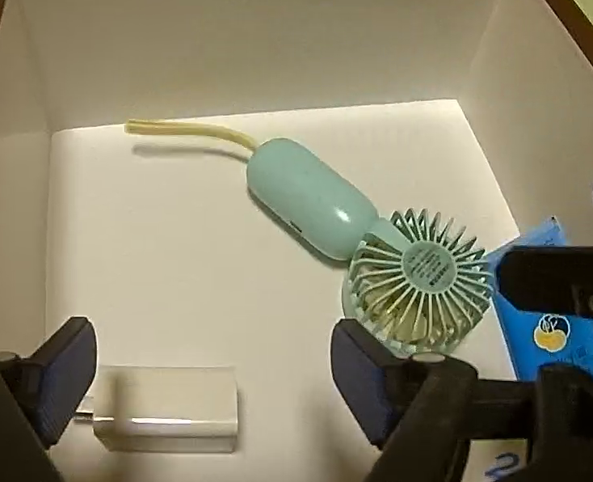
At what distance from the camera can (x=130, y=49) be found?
0.266 m

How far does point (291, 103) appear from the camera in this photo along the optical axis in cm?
32.1

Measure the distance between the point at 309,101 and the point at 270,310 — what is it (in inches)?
4.82

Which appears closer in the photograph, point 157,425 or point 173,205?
point 157,425

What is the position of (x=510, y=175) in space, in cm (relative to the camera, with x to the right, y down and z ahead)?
(11.5, -3.2, 30.7)

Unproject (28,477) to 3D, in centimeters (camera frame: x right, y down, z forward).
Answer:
(-3.1, 2.9, 6.4)

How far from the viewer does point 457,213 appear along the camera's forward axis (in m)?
0.307

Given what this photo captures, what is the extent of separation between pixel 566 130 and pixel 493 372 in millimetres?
114

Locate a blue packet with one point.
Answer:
[552,324]

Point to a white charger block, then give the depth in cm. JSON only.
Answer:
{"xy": [170, 408], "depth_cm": 19.8}

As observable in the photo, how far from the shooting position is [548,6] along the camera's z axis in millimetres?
246

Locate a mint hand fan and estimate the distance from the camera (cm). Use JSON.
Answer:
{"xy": [359, 235], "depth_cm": 26.3}

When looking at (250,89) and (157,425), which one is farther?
(250,89)

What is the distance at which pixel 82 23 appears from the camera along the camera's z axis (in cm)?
24.4

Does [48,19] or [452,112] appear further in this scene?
[452,112]

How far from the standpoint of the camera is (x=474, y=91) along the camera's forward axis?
1.077ft

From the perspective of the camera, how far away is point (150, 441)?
0.215 m

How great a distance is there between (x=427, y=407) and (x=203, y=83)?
0.796 ft

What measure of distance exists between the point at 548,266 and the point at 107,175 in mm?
218

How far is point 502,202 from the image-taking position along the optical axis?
1.035 ft
